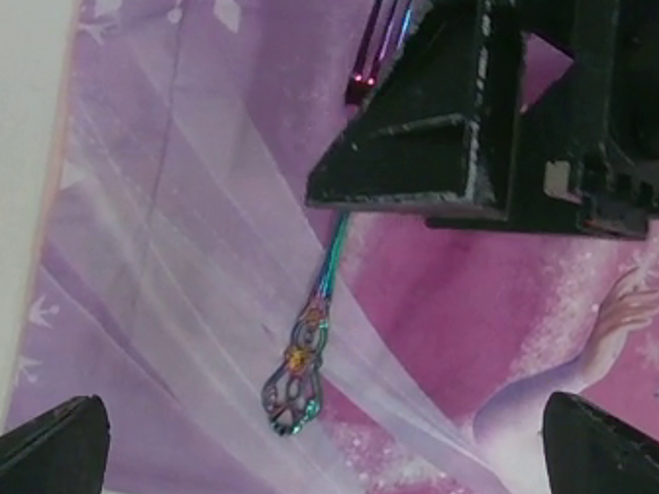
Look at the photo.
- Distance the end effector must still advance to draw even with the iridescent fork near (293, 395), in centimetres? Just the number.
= 11.0
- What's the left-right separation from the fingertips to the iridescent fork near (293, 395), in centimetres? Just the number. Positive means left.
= +1.3
